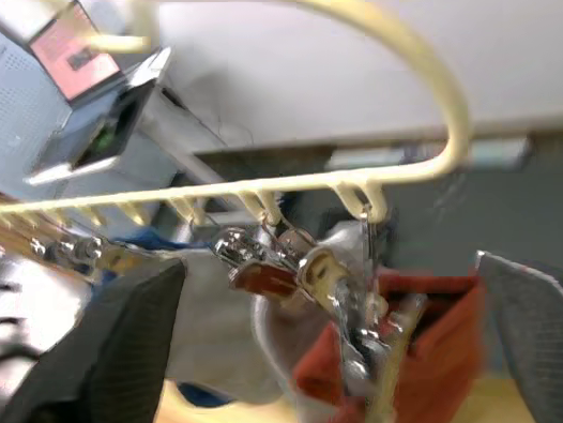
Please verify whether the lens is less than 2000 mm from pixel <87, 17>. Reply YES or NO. YES
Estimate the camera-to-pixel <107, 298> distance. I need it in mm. 78 mm
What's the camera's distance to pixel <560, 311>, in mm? 71 mm
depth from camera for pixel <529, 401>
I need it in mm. 80 mm
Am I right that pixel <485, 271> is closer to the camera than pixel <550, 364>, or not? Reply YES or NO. NO
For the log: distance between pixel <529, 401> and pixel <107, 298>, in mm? 85 mm
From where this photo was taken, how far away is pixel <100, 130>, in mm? 1126 mm
